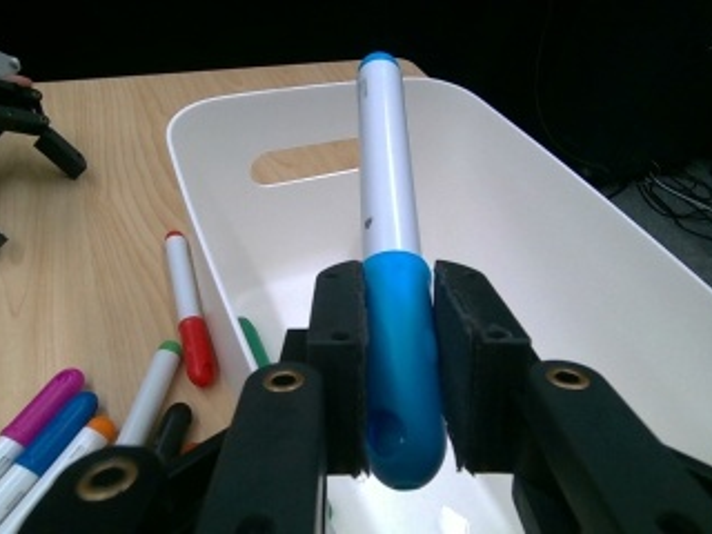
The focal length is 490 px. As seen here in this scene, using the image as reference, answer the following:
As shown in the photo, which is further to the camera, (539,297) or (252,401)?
(539,297)

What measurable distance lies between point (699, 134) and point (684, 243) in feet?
1.414

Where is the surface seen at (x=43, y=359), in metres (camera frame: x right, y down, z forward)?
(-0.192, 0.057, 0.296)

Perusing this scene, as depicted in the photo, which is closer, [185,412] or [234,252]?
[185,412]

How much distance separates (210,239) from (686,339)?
24.8 cm

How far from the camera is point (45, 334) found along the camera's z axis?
0.307 m

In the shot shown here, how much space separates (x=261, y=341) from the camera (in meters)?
0.317

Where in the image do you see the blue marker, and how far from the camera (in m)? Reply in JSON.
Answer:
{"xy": [392, 234], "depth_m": 0.126}

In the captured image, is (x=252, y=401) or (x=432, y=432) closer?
(x=252, y=401)

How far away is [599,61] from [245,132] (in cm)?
142.2

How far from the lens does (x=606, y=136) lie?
4.898ft

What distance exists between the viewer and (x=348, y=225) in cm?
35.1

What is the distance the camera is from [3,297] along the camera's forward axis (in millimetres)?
322

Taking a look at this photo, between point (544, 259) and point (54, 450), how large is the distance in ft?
0.919

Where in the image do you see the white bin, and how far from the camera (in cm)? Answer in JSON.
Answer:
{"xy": [601, 254], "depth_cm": 23.8}

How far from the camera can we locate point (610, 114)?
1442 millimetres

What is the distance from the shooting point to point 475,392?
0.250ft

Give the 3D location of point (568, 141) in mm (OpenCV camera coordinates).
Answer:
(684, -405, 1550)

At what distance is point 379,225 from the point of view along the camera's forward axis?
0.131 metres
